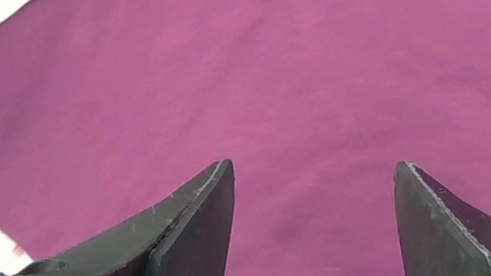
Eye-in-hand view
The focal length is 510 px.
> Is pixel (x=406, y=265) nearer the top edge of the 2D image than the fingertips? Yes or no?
No
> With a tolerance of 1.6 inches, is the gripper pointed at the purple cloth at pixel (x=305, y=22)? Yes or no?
No
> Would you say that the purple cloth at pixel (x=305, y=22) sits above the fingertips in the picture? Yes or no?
Yes
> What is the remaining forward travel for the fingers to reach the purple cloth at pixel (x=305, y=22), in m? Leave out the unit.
0.136
